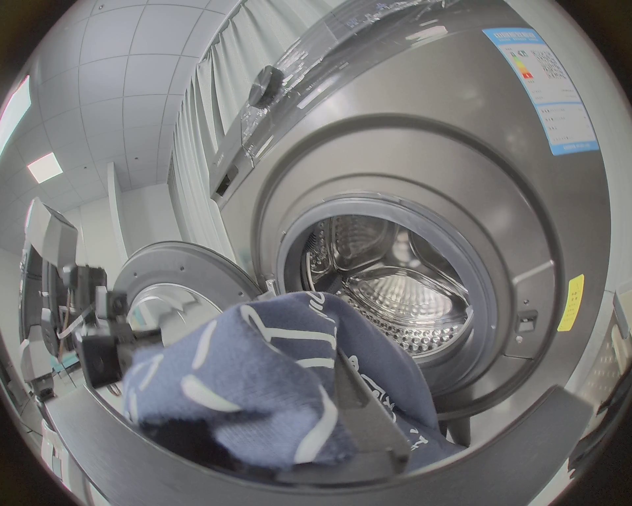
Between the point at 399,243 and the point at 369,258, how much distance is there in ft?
0.36

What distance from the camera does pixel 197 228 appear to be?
178.7 centimetres

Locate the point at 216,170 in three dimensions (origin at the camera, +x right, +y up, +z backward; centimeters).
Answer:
(-22.0, 18.1, -32.1)

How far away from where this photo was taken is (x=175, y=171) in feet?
6.72

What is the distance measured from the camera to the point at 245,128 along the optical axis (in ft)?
0.70

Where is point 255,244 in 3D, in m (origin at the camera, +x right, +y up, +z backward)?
(-0.119, 0.016, -0.323)

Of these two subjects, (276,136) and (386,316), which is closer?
(276,136)

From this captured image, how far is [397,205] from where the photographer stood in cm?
14.1

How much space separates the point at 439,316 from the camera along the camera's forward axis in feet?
1.29

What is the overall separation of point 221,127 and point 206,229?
38.01 inches

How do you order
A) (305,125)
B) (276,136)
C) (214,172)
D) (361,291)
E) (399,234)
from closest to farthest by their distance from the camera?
(305,125) < (276,136) < (214,172) < (399,234) < (361,291)

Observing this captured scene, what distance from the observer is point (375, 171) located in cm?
14.7

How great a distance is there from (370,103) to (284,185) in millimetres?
147

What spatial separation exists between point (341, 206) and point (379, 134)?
0.08 m

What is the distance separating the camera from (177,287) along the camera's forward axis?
283 millimetres

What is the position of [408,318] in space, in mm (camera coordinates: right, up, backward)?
(263, -190, -438)

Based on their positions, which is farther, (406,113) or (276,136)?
(276,136)

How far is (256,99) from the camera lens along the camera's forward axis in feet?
0.54

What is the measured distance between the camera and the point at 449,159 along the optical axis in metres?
0.10

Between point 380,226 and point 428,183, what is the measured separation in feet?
1.09

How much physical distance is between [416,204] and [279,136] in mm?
175

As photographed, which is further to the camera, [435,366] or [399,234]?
[399,234]

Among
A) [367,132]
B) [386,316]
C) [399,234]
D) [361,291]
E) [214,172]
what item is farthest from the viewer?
[361,291]
